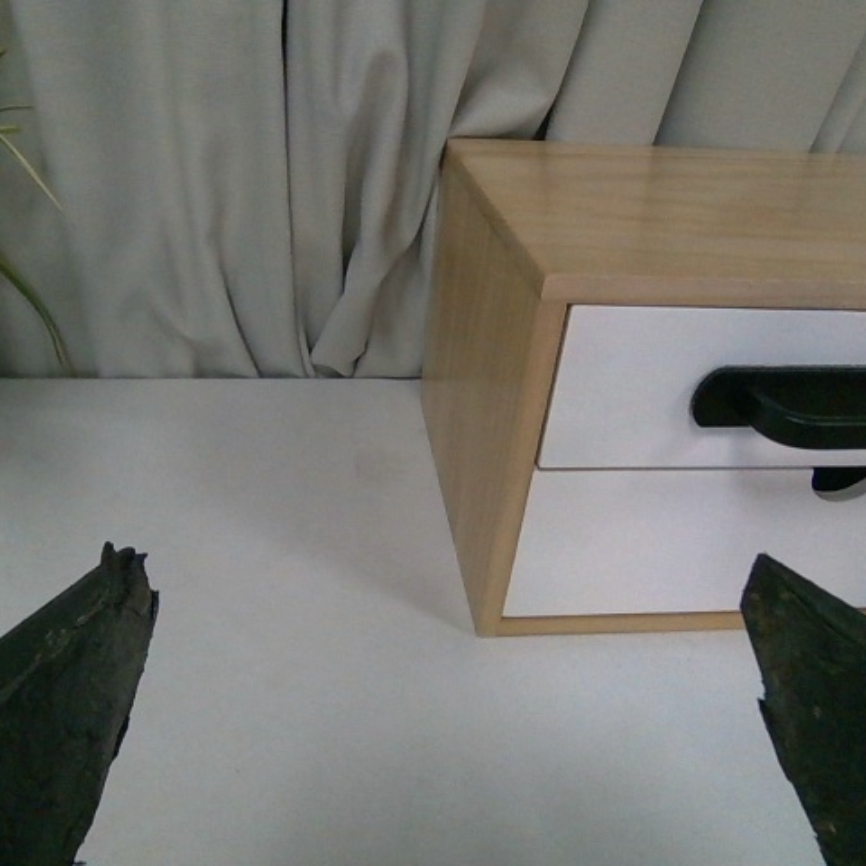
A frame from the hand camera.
How far are the tips of the gripper jaws from the drawer located at column 632, row 365? In inches, please.
Answer:
8.8
